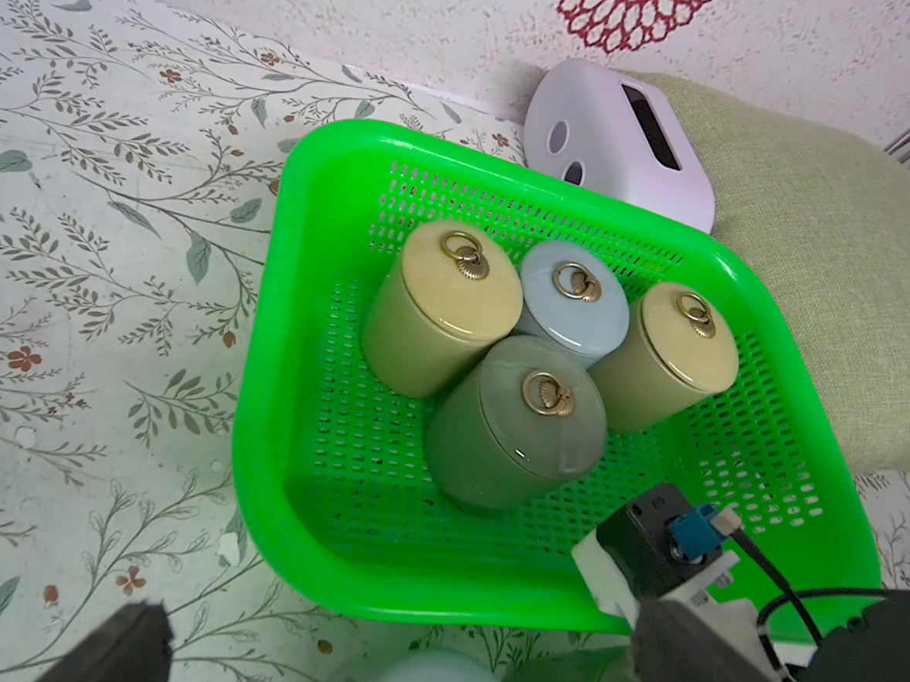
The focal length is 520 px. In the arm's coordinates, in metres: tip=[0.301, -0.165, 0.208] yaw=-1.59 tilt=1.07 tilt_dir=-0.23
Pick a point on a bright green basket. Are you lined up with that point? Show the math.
Bright green basket: pixel (361, 535)
Spot straight below the gripper: (264, 663)
Error right in the picture ≈ 0.044 m
Error up in the picture ≈ 0.059 m
Picture right, in the arm's axes = (cos(yaw), sin(yaw)) = (cos(-1.59), sin(-1.59)) = (-0.019, -1.000)
Picture up, in the arm's axes = (-sin(yaw), cos(yaw)) = (1.000, -0.019)
Move = error right × picture right + error up × picture up = 0.044 × (-0.019, -1.000) + 0.059 × (1.000, -0.019) = (0.058, -0.045) m
New position = tip + move = (0.301, -0.165) + (0.058, -0.045) = (0.359, -0.210) m
Length of the move = √(0.058² + (-0.045)²) = 0.073 m
Lined up (within 0.02 m)? 0.073 ≥ 0.02, so no
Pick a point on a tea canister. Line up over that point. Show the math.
Tea canister: pixel (448, 303)
Spot straight below the gripper: (264, 663)
Error right in the picture ≈ 0.062 m
Error up in the picture ≈ 0.157 m
Picture right, in the arm's axes = (cos(yaw), sin(yaw)) = (cos(-1.59), sin(-1.59)) = (-0.019, -1.000)
Picture up, in the arm's axes = (-sin(yaw), cos(yaw)) = (1.000, -0.019)
Move = error right × picture right + error up × picture up = 0.062 × (-0.019, -1.000) + 0.157 × (1.000, -0.019) = (0.156, -0.065) m
New position = tip + move = (0.301, -0.165) + (0.156, -0.065) = (0.457, -0.230) m
Length of the move = √(0.156² + (-0.065)²) = 0.169 m
Lined up already (within 0.02 m)? 0.169 ≥ 0.02, so no
